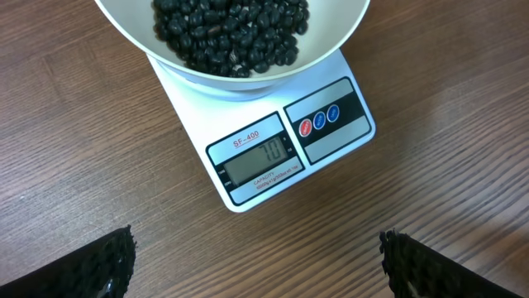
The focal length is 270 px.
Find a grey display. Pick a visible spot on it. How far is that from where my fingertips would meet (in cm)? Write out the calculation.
Where the fingertips would meet: at (262, 244), depth ≈ 9.5 cm
Grey display: at (267, 154), depth ≈ 22.5 cm
Ahead = object depth - fingertip depth = 22.5 - 9.5 = 13.0 cm
Right of the fingertips ≈ 0.3 cm
Down from the fingertips ≈ -3.0 cm
Straight-line distance = √(ahead² + right² + down²) = √(13.0² + 0.3² + (-3.0)²) = 13.3 cm
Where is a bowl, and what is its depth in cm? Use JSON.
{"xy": [336, 15], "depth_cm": 18.1}
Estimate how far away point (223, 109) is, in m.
0.22
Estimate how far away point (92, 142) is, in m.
0.22
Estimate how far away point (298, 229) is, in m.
0.24
